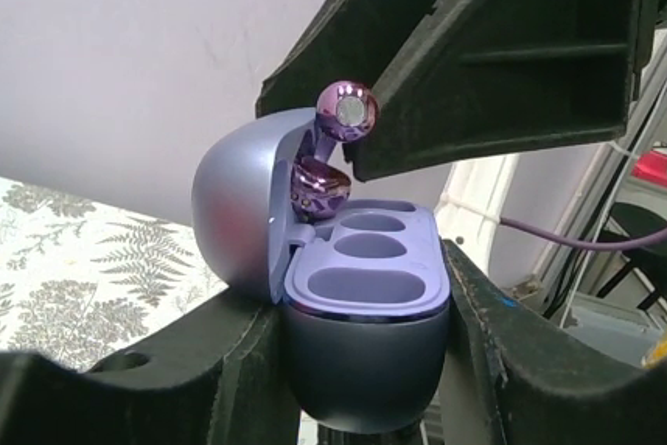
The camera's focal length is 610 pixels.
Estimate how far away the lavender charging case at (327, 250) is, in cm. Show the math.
True size ≈ 5.4 cm
Opposite edges: (245, 125), (428, 403)
Size in pixels = √((428 − 245)² + (403 − 125)²) = 333 px
Depth = focal length × true size ÷ size in pixels = 610 × 5.4 ÷ 333 = 9.9 cm
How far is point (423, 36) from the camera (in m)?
0.137
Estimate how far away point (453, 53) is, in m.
0.138
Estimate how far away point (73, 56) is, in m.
0.663
